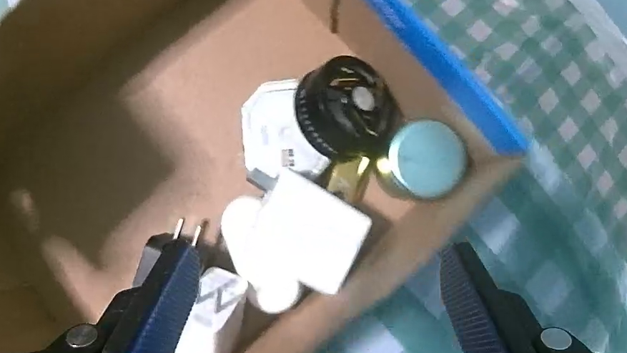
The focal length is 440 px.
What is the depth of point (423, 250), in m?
0.179
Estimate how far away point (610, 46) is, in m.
0.622
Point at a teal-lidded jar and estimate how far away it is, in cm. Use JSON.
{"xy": [426, 159], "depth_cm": 22.4}
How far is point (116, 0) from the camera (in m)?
0.248
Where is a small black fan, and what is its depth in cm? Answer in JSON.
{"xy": [344, 114], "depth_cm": 24.6}
